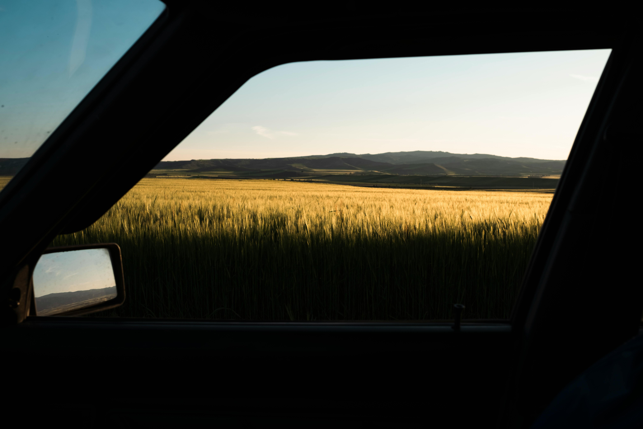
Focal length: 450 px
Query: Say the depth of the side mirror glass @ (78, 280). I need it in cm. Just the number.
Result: 72.1
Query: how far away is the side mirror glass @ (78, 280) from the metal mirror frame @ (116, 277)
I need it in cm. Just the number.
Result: 5.5
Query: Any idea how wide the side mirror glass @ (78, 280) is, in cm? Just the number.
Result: 14.5
